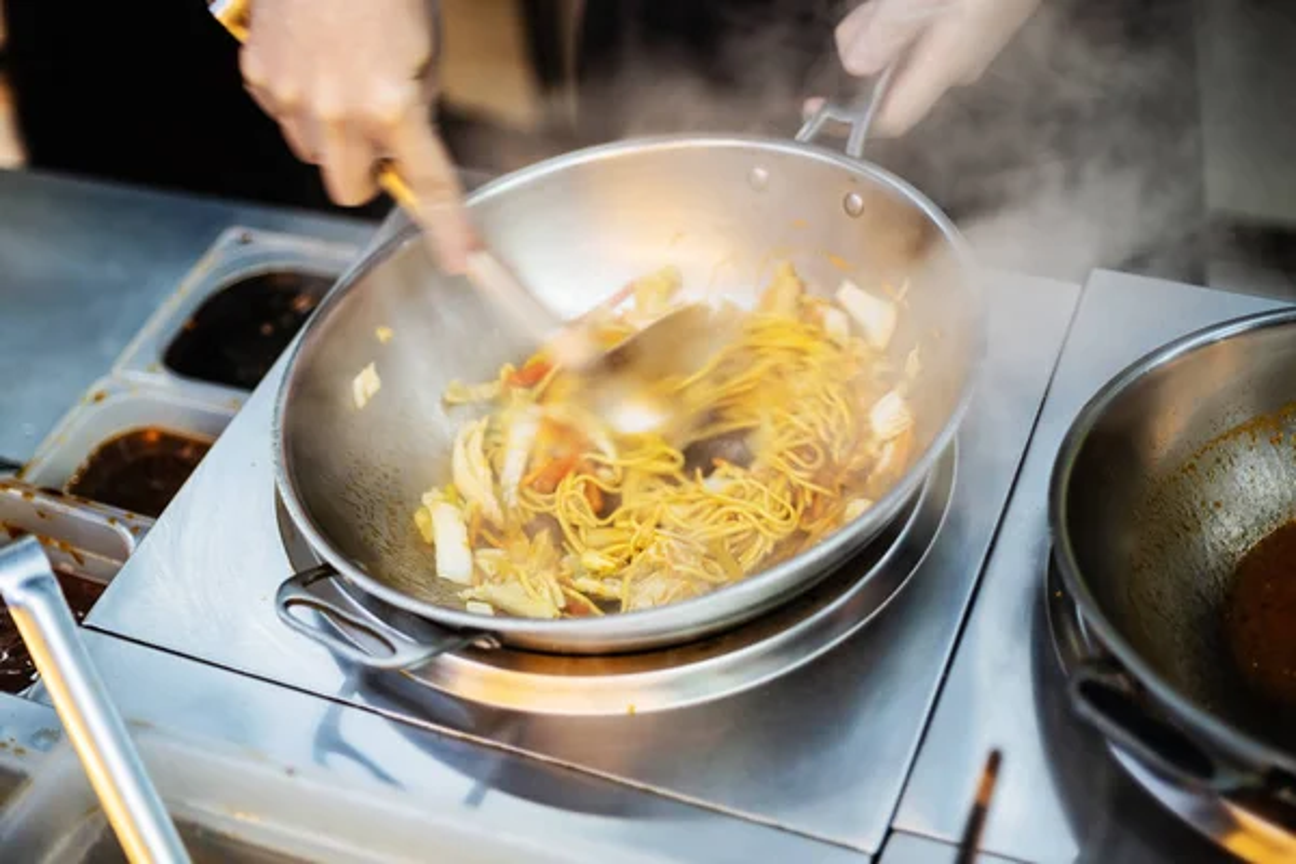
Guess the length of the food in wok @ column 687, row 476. 260 millimeters
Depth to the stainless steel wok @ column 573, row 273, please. 1040 millimeters
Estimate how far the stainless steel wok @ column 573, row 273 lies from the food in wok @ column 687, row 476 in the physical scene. 142 millimeters
